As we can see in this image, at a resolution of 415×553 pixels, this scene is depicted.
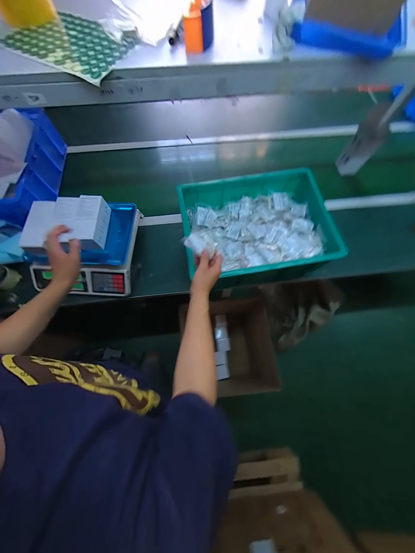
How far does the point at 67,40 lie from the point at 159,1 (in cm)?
36.9

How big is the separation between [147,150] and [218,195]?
57.4 cm

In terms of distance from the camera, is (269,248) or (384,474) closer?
(269,248)

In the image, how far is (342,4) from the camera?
45.5cm

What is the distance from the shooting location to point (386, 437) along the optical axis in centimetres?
119.7

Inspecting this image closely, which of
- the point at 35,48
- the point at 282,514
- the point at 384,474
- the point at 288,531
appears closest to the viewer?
the point at 35,48

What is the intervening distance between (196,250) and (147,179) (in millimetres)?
837

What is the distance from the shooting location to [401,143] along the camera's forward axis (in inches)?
44.02

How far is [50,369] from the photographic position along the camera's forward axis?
11.15 inches

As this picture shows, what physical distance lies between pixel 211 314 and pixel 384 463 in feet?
4.184

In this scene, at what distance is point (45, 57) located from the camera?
42.2 cm

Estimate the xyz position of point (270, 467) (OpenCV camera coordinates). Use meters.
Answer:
(0.340, 1.031, 1.071)

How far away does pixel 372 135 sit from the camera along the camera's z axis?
81.6cm

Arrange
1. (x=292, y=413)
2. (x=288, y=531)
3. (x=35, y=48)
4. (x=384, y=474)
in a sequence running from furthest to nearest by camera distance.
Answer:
(x=292, y=413) → (x=384, y=474) → (x=288, y=531) → (x=35, y=48)

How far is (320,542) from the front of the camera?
0.788 meters

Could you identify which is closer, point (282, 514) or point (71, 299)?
point (71, 299)

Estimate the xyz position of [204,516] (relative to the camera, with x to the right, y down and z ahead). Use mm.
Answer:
(-3, 228, 189)

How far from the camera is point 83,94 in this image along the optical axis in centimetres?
44.2

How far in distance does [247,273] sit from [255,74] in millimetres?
465

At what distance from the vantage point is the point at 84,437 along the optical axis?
0.185m

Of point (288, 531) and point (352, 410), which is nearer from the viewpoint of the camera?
point (288, 531)

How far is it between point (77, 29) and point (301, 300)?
4.607 ft

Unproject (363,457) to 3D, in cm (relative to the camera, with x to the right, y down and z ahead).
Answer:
(92.9, 108.0, 118.3)
